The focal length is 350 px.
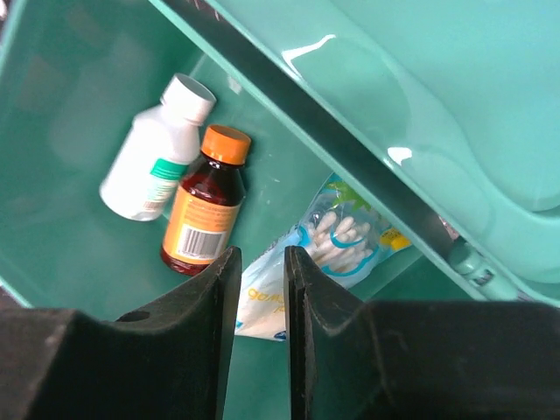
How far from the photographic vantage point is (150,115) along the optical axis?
21.3 cm

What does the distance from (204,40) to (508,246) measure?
0.385 ft

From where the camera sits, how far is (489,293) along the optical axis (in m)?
0.10

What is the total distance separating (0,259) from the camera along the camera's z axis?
17.3cm

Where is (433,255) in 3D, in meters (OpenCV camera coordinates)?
(0.047, 0.013, 0.105)

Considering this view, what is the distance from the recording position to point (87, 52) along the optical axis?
161 millimetres

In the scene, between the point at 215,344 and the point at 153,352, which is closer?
the point at 153,352

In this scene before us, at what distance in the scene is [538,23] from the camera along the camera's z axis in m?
0.12

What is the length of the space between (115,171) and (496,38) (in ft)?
0.71

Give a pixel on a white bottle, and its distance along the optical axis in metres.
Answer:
[156, 151], 0.215 metres

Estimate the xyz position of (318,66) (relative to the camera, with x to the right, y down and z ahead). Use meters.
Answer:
(0.012, -0.046, 0.109)

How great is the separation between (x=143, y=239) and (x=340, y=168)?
0.600 feet

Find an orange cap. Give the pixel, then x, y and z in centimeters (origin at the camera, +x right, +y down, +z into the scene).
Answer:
[227, 145], at (-3.2, -4.1, 20.8)

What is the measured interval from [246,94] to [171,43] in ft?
0.18

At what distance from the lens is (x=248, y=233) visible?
0.26 m

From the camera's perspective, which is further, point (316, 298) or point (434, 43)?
point (434, 43)

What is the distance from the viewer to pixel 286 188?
241 millimetres

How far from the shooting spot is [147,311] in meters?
0.08

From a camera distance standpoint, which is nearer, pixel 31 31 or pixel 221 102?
pixel 31 31
